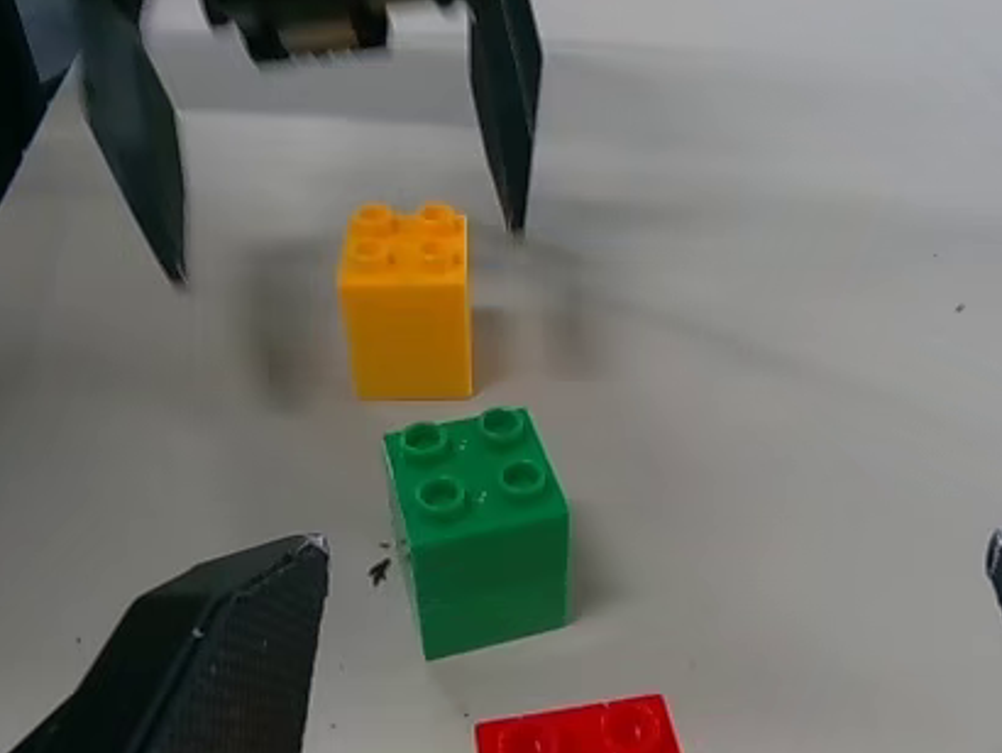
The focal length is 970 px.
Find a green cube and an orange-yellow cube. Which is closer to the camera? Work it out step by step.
Green cube: at (480, 519), depth ≈ 17.7 cm
Orange-yellow cube: at (404, 262), depth ≈ 23.4 cm
Compare the depths: 17.7 < 23.4
Closer: green cube
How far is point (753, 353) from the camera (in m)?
0.262
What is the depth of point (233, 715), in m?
0.075
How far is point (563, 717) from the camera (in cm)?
15.0
